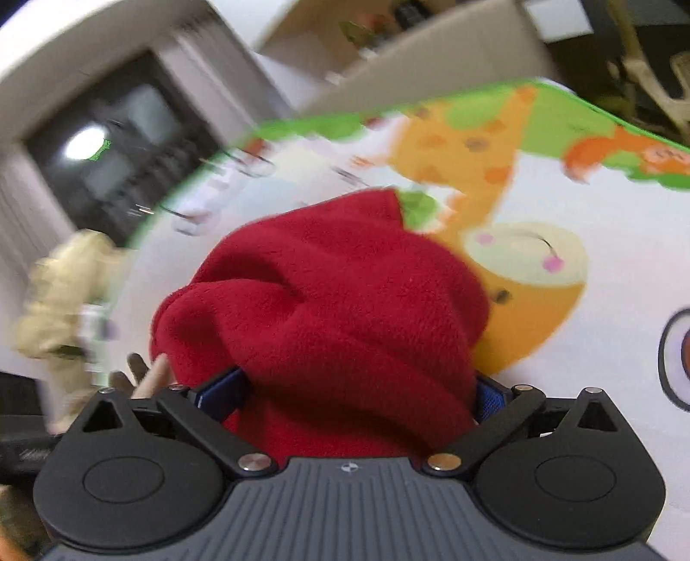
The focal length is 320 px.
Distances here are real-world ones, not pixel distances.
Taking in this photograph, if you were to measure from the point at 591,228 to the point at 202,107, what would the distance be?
2.766 m

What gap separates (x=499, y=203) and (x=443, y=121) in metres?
0.250

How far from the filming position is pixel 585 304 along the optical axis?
0.178 meters

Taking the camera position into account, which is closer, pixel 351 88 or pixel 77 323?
pixel 77 323

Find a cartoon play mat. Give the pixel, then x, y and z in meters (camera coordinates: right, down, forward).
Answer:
(538, 207), at (0.214, -0.095, 0.310)

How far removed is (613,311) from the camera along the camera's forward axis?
159 millimetres

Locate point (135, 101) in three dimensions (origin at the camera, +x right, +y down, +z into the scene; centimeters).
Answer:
(-175.4, -156.0, 185.9)

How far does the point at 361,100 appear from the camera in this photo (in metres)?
1.329

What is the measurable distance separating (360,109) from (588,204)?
137.1 centimetres

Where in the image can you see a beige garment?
(64,294)

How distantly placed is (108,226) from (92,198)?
282mm

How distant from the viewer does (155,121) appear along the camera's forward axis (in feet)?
6.578

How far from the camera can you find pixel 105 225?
1944mm

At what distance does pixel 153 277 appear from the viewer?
0.499 m

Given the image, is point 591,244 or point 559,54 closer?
point 591,244

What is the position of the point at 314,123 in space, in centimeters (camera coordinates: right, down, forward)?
(-7.3, -35.4, 61.2)

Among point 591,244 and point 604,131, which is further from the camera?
point 604,131

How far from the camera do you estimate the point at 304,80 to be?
69.23 inches

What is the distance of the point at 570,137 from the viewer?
0.361 m
